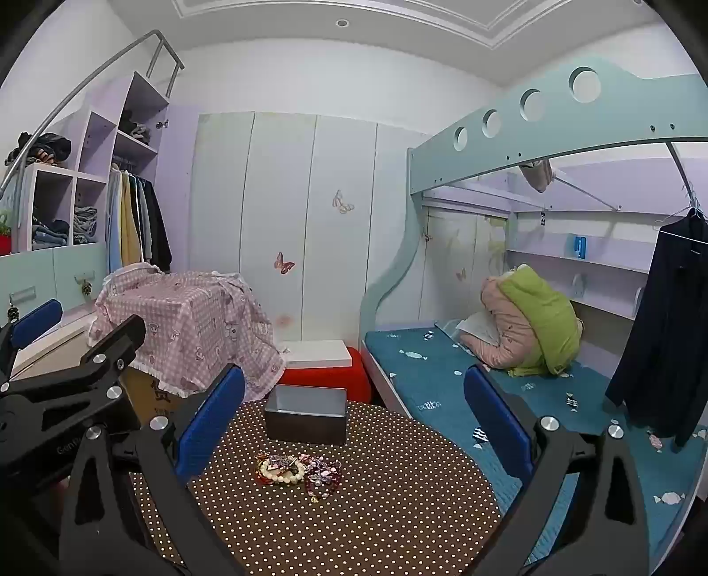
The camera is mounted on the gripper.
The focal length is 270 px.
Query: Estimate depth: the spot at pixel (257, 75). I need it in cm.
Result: 133.3 centimetres
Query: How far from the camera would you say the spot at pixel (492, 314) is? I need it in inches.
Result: 56.6 inches
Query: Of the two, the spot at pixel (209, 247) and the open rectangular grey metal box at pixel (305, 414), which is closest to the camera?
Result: The open rectangular grey metal box at pixel (305, 414)
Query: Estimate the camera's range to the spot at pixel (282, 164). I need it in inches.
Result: 59.5 inches
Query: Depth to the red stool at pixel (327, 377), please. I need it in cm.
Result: 143.9 centimetres
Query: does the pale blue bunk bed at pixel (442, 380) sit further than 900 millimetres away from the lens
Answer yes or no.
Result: Yes
